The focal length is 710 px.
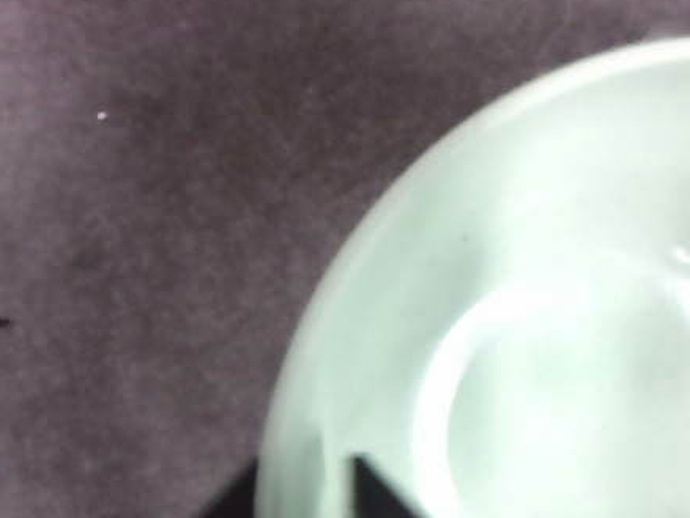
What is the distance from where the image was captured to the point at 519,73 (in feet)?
0.536

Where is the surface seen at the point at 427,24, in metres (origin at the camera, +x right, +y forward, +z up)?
(0.018, 0.161, 0.051)

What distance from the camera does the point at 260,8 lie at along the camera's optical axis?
15.7 cm

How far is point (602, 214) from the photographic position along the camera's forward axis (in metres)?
0.139

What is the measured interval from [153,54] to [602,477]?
12.9cm

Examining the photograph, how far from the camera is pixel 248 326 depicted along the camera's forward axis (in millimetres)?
154

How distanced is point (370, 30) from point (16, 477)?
123mm

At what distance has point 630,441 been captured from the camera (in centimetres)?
14.9

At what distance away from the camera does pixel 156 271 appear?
152 mm

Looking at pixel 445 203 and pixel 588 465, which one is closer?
pixel 445 203

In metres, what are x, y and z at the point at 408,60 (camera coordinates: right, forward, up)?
(0.014, 0.161, 0.043)

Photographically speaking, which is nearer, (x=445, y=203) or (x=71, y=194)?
(x=445, y=203)

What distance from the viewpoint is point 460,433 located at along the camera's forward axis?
0.474 ft

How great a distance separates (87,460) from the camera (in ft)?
0.488

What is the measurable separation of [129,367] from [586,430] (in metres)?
0.097

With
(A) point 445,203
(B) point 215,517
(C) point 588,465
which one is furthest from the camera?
(C) point 588,465

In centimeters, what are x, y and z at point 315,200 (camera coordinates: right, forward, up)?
(-0.6, 15.7, 1.3)

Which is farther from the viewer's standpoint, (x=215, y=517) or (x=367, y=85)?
(x=367, y=85)

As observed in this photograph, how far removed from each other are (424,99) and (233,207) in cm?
4.8

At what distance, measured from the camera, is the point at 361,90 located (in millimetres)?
159

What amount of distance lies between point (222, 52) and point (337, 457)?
0.293 ft

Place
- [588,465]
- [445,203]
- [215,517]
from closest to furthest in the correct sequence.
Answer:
[215,517] < [445,203] < [588,465]

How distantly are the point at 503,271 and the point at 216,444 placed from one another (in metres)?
0.071
